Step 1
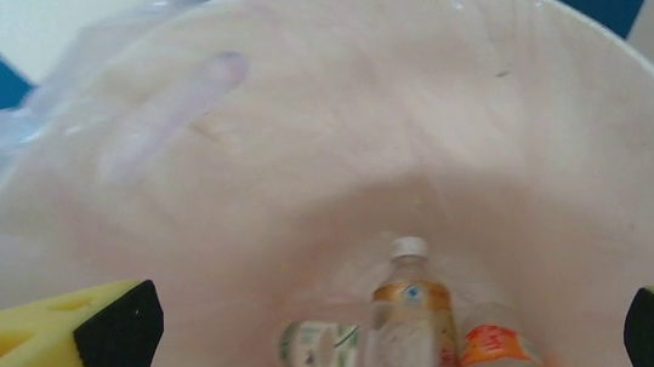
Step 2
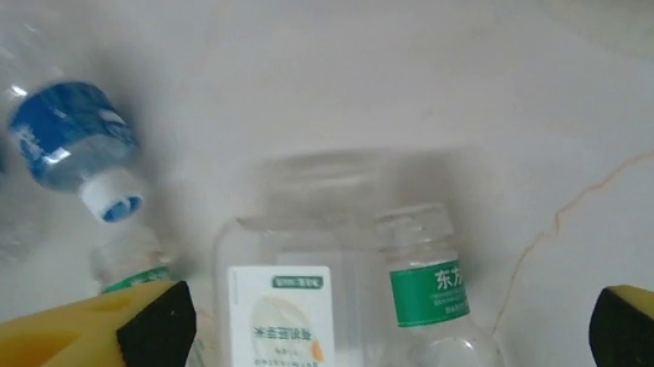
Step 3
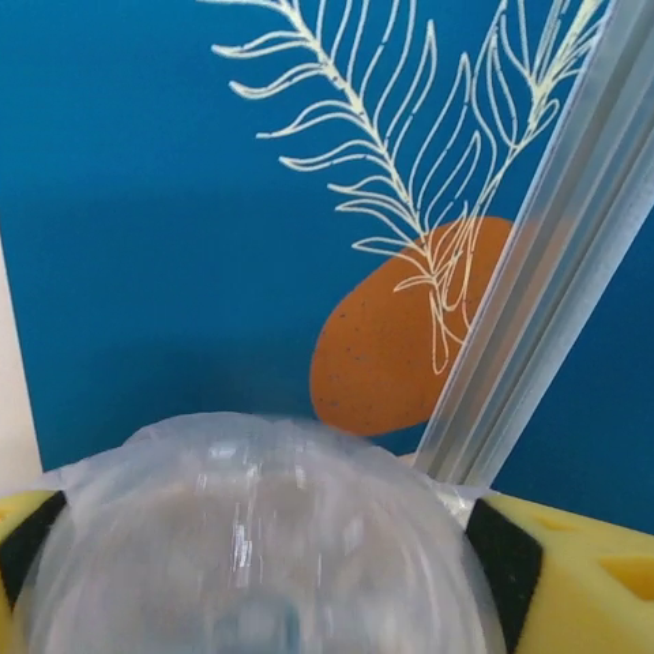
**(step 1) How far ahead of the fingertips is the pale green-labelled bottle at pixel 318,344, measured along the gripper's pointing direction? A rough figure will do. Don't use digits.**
Fifteen centimetres.

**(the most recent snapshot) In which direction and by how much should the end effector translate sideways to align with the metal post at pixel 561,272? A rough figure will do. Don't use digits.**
Right sixteen centimetres.

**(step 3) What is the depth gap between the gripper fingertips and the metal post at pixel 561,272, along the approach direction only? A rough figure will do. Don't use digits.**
Twenty centimetres.

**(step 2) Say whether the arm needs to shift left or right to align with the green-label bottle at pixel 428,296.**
Right.

